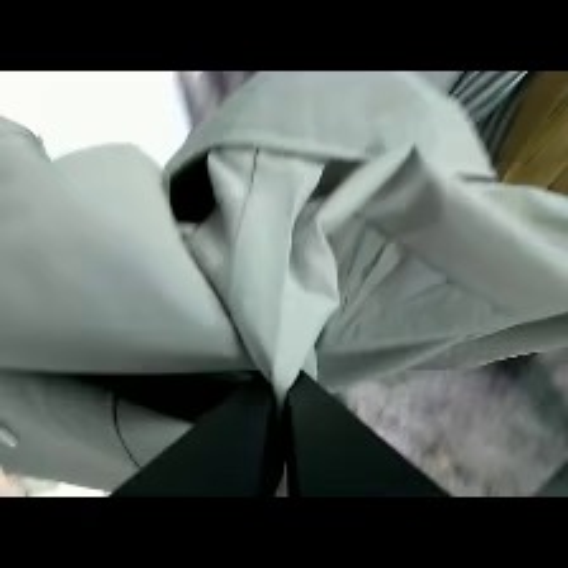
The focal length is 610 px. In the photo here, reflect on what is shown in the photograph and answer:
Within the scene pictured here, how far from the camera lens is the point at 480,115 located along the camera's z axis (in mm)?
891

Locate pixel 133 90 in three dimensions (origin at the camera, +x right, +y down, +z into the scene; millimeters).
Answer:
(-168, -256, 767)

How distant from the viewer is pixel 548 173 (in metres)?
0.929

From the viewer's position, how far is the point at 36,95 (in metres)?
0.706

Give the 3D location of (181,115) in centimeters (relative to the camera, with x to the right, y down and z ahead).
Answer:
(-10.9, -22.9, 78.5)

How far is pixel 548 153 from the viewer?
2.938ft

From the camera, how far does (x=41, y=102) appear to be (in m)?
0.705

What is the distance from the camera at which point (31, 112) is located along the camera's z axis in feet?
2.287

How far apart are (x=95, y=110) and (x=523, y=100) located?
0.593 m

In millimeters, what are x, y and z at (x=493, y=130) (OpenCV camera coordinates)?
(345, -246, 922)

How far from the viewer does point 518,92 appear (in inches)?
34.17

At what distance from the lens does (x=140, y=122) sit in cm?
75.7

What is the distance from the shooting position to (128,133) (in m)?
0.745
